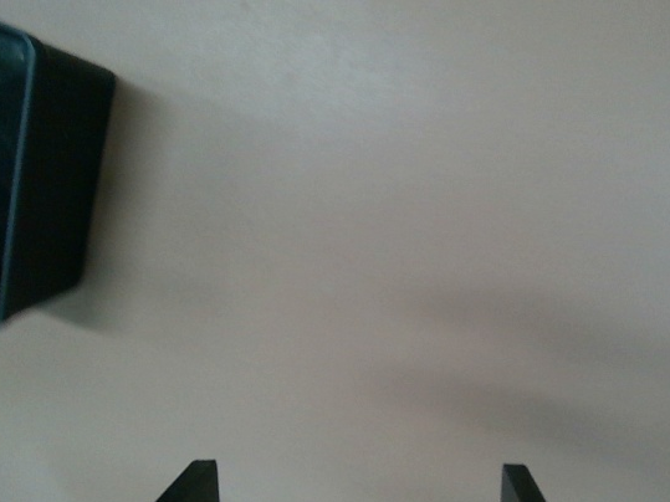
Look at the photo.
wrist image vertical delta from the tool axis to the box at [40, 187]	up by 12.5 centimeters
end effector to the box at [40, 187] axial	24.0 centimeters
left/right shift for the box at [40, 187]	left by 27.6 centimeters
